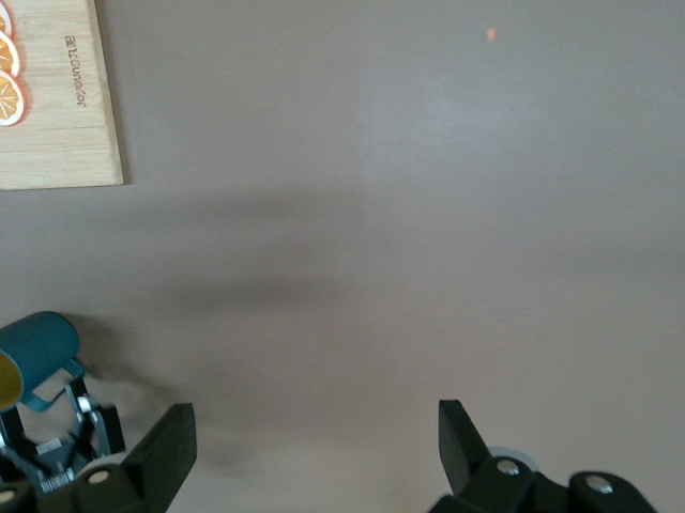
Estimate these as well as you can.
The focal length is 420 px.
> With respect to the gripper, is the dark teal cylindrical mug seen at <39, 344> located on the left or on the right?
For alignment with the dark teal cylindrical mug seen at <39, 344>, the direction of travel is left.
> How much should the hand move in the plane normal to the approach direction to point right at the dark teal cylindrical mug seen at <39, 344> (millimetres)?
The alignment correction needed for the dark teal cylindrical mug seen at <39, 344> in the tool frame is 328 millimetres left and 71 millimetres down.
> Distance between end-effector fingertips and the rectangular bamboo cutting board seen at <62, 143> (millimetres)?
Measured from the fingertips, the rectangular bamboo cutting board seen at <62, 143> is 449 millimetres away.
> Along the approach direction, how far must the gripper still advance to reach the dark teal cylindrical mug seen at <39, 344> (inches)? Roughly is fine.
In the pointing direction, the distance still to close between the jaws and the dark teal cylindrical mug seen at <39, 344> is 11 inches.
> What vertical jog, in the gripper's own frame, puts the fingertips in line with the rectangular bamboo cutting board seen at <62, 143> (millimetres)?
The gripper's vertical error to the rectangular bamboo cutting board seen at <62, 143>, expressed in its own frame, is 151 millimetres up.
